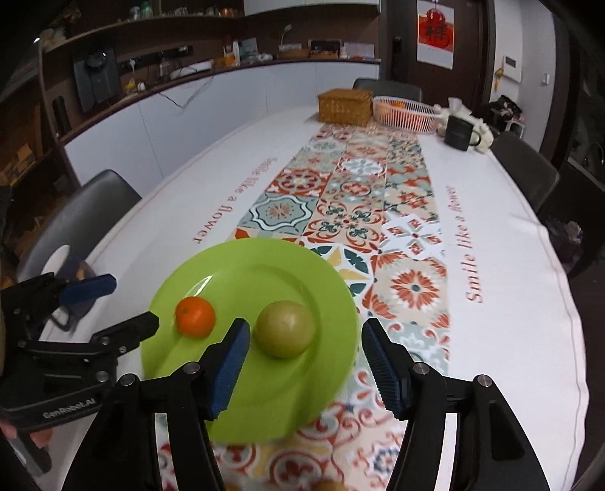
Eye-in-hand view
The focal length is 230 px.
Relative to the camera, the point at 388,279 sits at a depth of 25 centimeters.
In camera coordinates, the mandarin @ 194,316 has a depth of 19 centimeters.
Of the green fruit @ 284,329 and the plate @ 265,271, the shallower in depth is the green fruit.
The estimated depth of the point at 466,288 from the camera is 23 centimeters.
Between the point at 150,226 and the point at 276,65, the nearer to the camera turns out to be the point at 150,226.
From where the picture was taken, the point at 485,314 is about 21 centimeters away.
